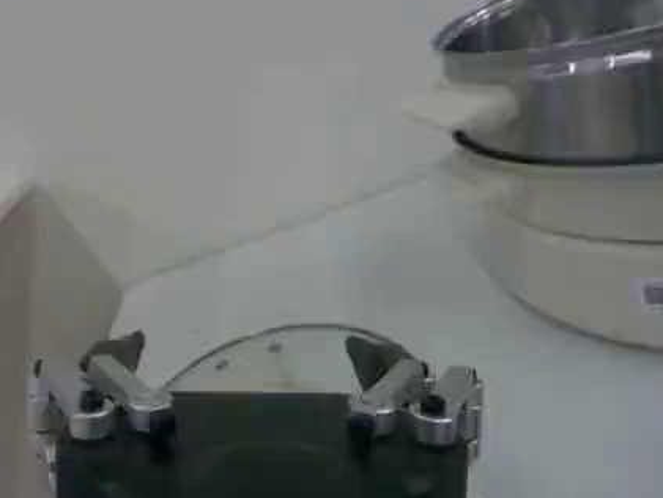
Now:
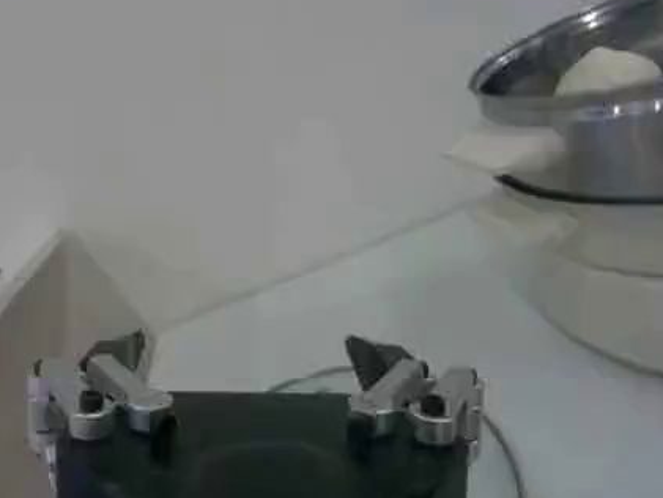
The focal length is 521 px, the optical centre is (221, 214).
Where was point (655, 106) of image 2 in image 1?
[609, 63]
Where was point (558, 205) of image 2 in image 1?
[510, 166]
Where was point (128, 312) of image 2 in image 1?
[95, 266]
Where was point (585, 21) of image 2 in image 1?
out of view
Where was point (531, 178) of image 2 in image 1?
[484, 137]
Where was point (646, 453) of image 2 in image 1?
[573, 406]
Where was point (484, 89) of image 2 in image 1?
[448, 47]
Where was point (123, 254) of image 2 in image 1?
[91, 208]
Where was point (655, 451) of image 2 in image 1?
[582, 405]
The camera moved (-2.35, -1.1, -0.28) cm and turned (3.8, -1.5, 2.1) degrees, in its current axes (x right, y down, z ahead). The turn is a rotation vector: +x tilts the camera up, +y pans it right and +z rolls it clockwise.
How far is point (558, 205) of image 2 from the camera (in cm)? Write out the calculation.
In image 1: (510, 166)
Lens distortion: small
Corrected for the turn = (510, 166) rotated by (-3.8, 1.5, -2.1) degrees = (525, 189)
Shift in x = 525 - 558 = -33 px
Pixels from centre = 525 - 221 = 304 px
Depth = (focal length * move right - pixels from centre * move ahead) / shift = (521 * (-2.35) - 304 * (-0.28)) / (-33) = (-1224.35 - (-85.12)) / (-33) = -1139.23 / (-33) = 34.5 cm
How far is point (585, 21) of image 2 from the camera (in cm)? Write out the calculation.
In image 1: out of view, so can't triangulate
Depth by eye ~ 47.0 cm
